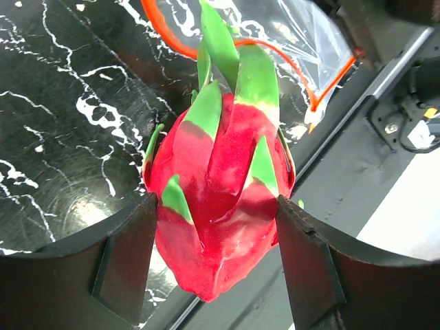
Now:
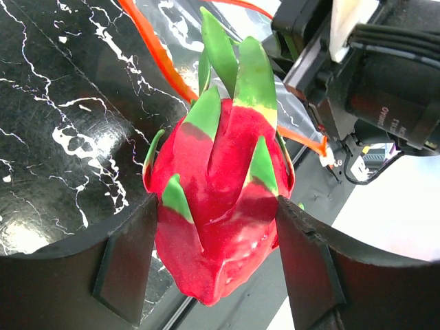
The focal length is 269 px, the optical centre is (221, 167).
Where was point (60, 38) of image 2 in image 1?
[77, 6]
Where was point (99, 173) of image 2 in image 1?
[123, 143]
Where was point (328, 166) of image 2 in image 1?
[378, 133]
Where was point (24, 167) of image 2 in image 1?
[53, 137]
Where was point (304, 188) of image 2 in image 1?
[348, 159]
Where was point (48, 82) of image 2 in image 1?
[69, 52]
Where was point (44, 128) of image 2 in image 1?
[68, 98]
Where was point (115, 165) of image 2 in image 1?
[139, 134]
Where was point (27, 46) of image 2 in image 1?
[47, 17]
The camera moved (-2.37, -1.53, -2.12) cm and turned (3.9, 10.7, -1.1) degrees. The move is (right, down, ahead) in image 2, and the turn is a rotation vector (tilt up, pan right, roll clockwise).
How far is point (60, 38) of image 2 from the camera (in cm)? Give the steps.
Same point in image 1: (77, 6)
Lens distortion: small
With the camera's turn undone = (77, 6) rotated by (-3.9, -10.7, 1.1) degrees = (16, 8)
Disparity in x = 16 - 60 = -44 px
Pixels from centre = 16 - 221 = -205 px
Depth = (focal length × move right - pixels from centre × move ahead) / disparity = (269 × (-2.37) - (-205) × (-2.12)) / (-44) = (-637.53 - 434.6) / (-44) = -1072.13 / (-44) = 24.4 cm
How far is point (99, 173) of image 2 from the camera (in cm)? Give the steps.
Same point in image 1: (123, 143)
Lens distortion: small
With the camera's turn undone = (123, 143) rotated by (-3.9, -10.7, 1.1) degrees = (62, 158)
Disparity in x = 62 - 99 = -37 px
Pixels from centre = 62 - 221 = -159 px
Depth = (focal length × move right - pixels from centre × move ahead) / disparity = (269 × (-2.37) - (-159) × (-2.12)) / (-37) = (-637.53 - 337.08) / (-37) = -974.61 / (-37) = 26.3 cm
